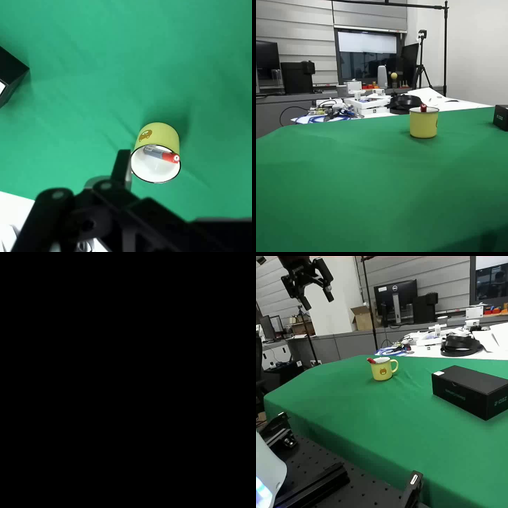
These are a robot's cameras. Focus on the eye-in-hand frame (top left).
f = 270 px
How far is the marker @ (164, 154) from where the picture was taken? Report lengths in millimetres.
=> 479 millimetres.
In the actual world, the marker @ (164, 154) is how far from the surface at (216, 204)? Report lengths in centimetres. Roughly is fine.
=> 27 centimetres.
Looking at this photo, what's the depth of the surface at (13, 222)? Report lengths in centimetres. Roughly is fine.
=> 85 centimetres.
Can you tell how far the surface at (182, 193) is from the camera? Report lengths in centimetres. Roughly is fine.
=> 65 centimetres.
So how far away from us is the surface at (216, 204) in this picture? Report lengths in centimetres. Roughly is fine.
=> 65 centimetres.
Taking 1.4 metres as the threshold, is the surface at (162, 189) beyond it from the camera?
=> Nope.
